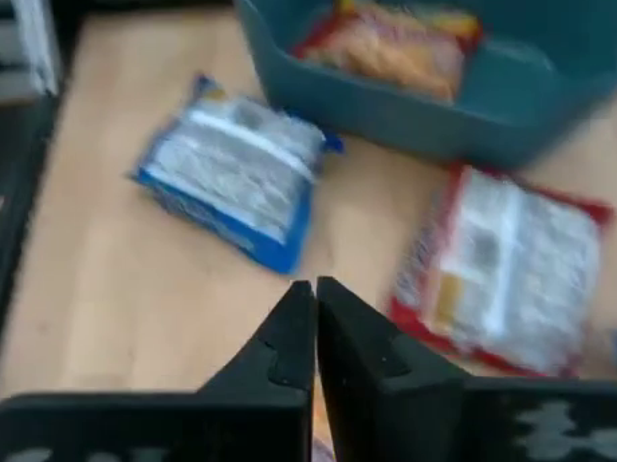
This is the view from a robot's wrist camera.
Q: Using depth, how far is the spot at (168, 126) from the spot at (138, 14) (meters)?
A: roughly 0.198 meters
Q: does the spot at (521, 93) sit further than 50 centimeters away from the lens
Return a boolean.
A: False
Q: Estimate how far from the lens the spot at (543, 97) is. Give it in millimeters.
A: Looks like 386 millimeters.
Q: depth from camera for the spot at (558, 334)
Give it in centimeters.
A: The camera is 26.7 centimeters from the spot at (558, 334).
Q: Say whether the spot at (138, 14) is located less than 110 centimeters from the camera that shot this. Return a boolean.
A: True
